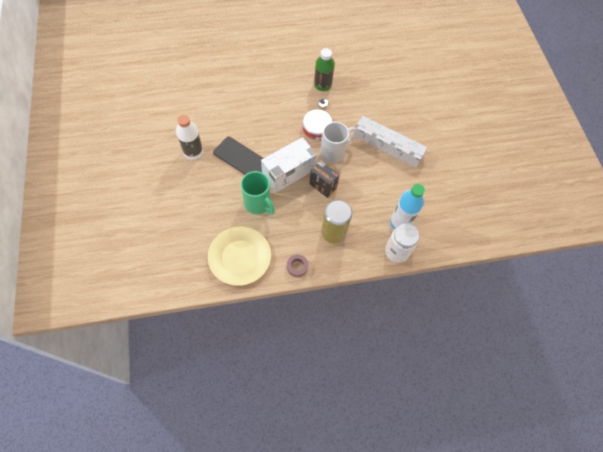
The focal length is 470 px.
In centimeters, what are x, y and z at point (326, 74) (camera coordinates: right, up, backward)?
(7.3, 43.7, -133.8)

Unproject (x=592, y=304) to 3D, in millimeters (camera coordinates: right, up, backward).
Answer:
(1312, -355, -2098)

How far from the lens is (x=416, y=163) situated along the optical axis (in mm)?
1288

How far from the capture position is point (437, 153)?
132.5cm

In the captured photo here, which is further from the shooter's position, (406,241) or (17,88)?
(17,88)

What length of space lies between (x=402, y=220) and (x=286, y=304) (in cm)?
101.2

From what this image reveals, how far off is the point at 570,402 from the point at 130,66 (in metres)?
2.09

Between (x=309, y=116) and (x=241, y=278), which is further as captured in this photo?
(x=309, y=116)

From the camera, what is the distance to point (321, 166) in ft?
3.95

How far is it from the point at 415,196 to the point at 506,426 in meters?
1.31

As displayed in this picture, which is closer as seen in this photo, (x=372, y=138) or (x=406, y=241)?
(x=406, y=241)

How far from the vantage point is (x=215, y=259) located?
115.5 cm

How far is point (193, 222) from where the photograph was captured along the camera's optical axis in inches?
47.52

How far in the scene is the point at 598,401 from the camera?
1.92 m

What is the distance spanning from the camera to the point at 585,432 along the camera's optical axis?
1872 millimetres

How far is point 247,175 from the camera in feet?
3.81

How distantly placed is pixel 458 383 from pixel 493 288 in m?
0.47
